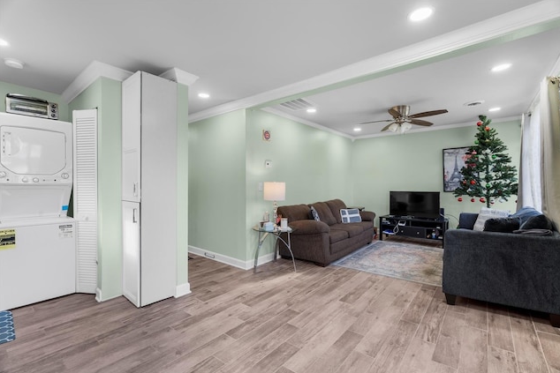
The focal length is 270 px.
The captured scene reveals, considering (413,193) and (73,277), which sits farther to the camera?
(413,193)

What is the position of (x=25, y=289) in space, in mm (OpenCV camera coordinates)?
(-2658, 1077, 2782)

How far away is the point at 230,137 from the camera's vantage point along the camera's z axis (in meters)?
4.27

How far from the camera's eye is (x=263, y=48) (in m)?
2.56

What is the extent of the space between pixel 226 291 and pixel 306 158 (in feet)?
10.3

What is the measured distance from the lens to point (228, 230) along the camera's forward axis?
4274 mm

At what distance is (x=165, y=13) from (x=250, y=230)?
2.94 metres

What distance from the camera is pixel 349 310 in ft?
8.86

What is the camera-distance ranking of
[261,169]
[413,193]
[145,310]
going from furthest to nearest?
[413,193], [261,169], [145,310]

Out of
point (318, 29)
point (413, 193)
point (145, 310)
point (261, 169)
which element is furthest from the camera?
point (413, 193)

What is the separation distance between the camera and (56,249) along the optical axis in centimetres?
298

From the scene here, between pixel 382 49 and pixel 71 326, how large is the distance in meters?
3.87

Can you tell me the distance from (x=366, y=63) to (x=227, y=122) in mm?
2346

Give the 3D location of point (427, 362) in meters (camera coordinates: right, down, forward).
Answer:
(1.06, 1.26, 1.91)

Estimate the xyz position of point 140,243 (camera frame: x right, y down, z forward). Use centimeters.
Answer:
(-143, 59, 273)

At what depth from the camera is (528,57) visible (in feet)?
9.07

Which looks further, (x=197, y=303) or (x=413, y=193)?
(x=413, y=193)

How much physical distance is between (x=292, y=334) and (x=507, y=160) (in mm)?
5046

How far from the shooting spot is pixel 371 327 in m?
2.39

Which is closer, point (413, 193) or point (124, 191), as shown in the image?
point (124, 191)

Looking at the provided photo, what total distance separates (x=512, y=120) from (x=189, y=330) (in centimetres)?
651

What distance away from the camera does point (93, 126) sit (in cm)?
301

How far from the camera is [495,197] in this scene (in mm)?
4863
